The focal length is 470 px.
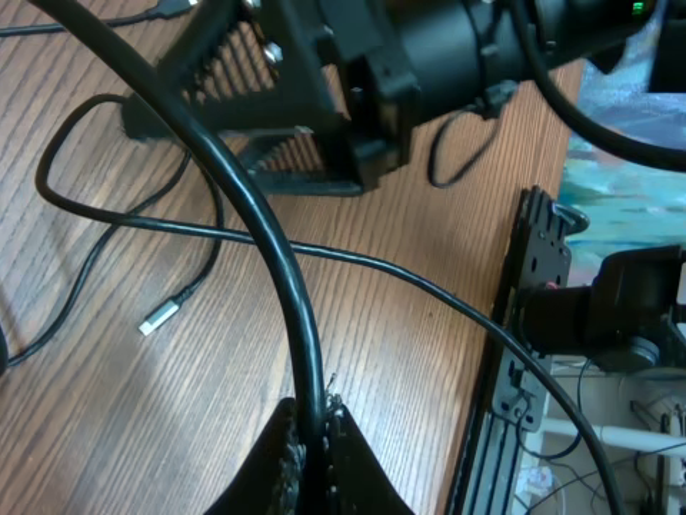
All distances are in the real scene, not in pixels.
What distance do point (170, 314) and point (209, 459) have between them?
0.341 feet

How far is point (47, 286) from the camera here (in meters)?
0.28

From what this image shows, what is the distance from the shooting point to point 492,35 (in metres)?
0.18

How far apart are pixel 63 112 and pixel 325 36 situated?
0.23m

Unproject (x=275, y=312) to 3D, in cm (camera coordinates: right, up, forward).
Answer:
(-5.3, -4.2, 35.6)

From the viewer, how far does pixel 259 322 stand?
0.35 m

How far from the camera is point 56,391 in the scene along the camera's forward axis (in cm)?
27.2

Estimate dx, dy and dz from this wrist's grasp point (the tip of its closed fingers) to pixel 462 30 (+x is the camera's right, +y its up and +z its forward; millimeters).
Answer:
(51, 119, 81)

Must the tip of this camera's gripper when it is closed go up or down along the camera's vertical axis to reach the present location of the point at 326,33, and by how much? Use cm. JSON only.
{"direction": "up", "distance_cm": 10.5}

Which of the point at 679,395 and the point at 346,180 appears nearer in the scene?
the point at 346,180

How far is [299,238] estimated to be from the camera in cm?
37.6

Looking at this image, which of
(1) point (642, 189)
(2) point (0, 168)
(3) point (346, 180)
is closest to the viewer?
(3) point (346, 180)

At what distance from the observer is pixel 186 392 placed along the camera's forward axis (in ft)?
1.02

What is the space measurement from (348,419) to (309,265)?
29.8 cm

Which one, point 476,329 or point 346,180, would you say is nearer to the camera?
point 346,180

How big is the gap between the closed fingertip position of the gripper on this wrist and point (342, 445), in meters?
0.03

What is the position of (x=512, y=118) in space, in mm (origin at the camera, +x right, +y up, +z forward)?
(196, 162, 549)

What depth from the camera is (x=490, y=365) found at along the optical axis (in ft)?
1.51

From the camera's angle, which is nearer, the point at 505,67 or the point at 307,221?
the point at 505,67

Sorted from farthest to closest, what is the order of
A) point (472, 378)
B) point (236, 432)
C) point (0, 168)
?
point (472, 378)
point (236, 432)
point (0, 168)

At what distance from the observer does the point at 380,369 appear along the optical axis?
1.314 feet

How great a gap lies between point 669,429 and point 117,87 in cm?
253.1

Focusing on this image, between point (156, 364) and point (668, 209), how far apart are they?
122.2 centimetres

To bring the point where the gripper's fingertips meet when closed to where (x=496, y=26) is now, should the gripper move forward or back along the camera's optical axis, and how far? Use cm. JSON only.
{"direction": "forward", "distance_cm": 8.2}

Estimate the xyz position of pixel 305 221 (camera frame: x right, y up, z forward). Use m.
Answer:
(-0.032, 0.030, 0.382)

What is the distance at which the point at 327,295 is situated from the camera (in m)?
0.38

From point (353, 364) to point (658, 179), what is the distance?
3.250ft
